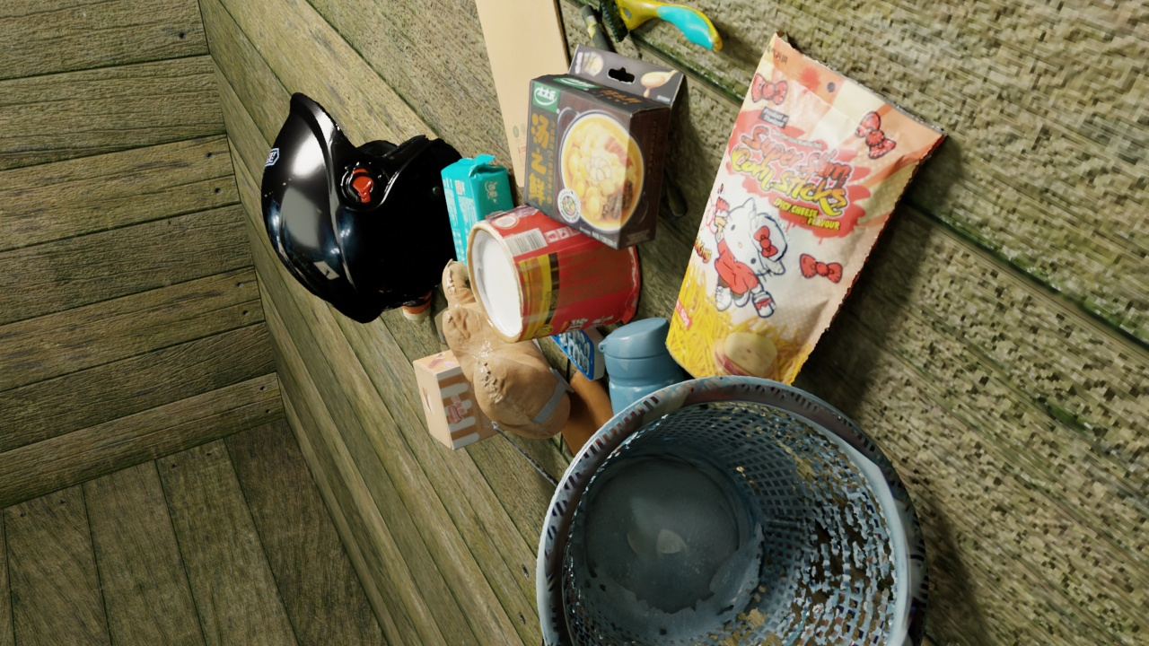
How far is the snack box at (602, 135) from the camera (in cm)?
62.1
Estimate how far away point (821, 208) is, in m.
0.465
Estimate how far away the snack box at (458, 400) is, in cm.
94.5
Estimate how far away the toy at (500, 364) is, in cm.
84.3
